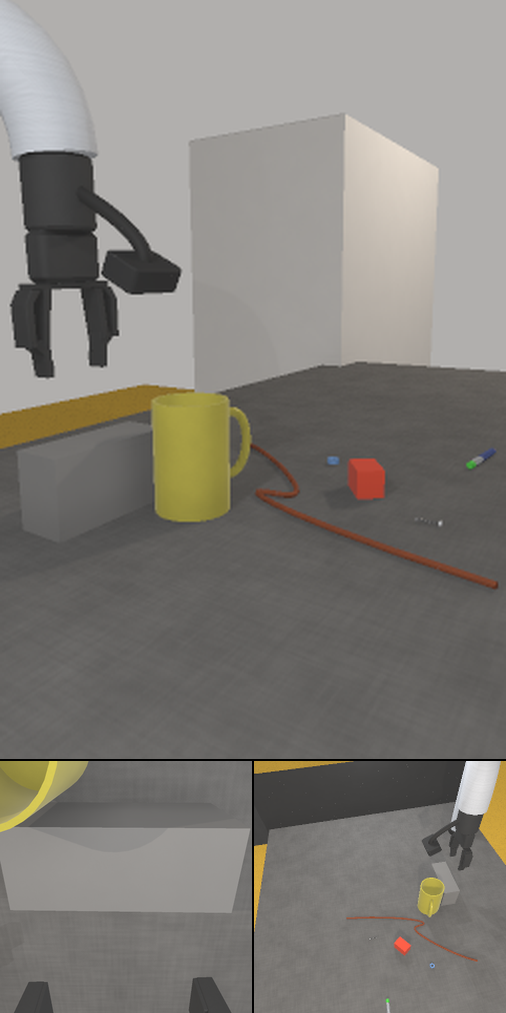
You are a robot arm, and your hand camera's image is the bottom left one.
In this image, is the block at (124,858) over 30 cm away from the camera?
No

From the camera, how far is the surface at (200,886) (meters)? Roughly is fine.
Estimated at 0.17 m.

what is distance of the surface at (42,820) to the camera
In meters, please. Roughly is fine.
Roughly 0.16 m.

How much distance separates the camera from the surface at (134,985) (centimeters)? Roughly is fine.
It's about 31 cm away.

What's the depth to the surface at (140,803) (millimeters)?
Approximately 216 mm.

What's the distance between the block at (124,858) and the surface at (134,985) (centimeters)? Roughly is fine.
It comes to 20 cm.

